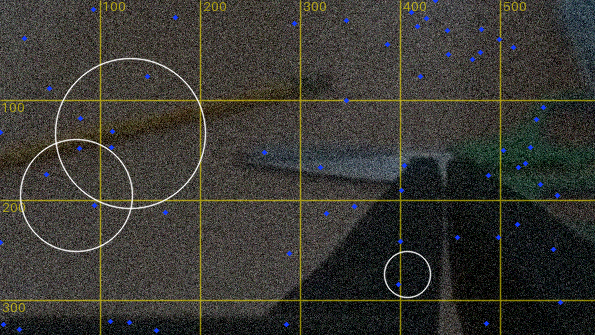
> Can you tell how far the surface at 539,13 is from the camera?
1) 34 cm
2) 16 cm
1
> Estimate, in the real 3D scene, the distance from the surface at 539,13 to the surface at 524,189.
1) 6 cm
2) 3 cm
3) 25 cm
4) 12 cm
4
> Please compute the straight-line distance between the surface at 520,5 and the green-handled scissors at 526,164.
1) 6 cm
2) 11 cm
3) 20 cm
2
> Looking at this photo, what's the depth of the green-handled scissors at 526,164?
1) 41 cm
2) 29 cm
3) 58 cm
2
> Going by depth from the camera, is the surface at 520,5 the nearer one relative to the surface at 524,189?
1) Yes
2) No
2
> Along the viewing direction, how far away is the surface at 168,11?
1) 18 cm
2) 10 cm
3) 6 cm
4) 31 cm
4
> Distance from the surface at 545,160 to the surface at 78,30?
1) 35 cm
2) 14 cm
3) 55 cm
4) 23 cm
4
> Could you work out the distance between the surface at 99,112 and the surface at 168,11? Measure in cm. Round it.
6 cm
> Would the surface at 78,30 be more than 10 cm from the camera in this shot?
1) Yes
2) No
1
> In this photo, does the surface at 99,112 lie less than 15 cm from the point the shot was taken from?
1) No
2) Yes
1
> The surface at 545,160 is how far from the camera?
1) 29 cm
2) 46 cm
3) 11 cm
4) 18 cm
1
